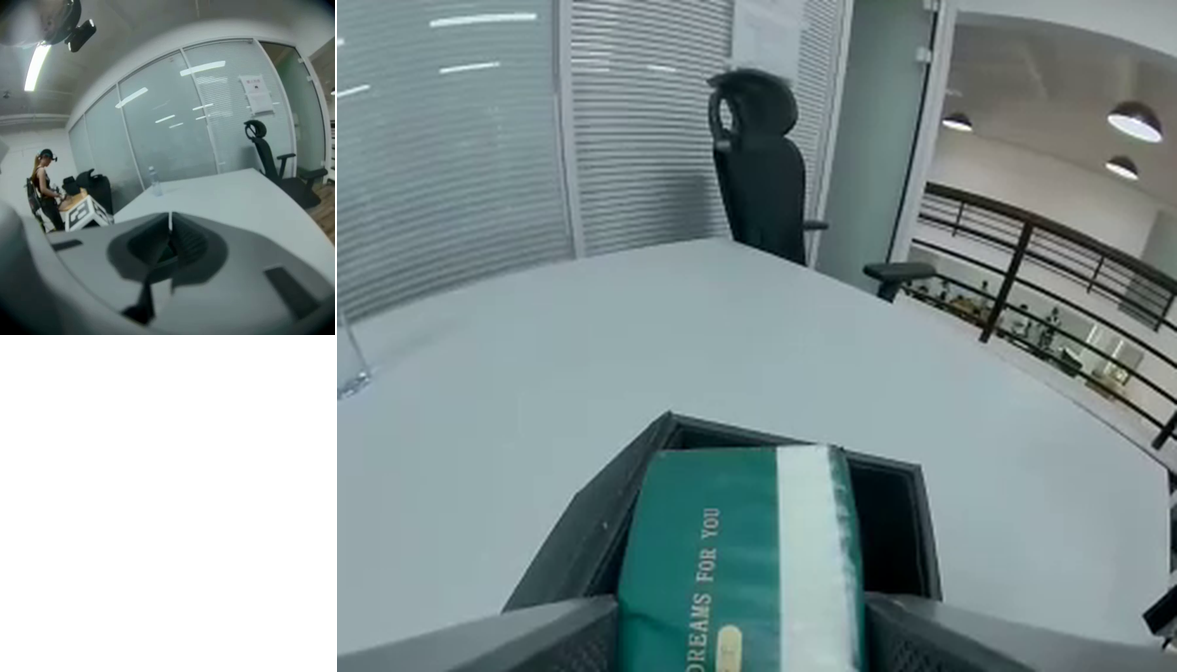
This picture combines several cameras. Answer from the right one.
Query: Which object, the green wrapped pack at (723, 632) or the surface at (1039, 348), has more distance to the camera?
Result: surface at (1039, 348)
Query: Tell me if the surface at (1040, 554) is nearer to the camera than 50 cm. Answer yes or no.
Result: Yes.
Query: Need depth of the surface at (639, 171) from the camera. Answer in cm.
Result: 103
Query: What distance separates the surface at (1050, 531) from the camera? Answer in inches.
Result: 9
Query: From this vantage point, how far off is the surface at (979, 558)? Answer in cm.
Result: 19
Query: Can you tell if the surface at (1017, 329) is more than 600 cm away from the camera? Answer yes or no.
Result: No.
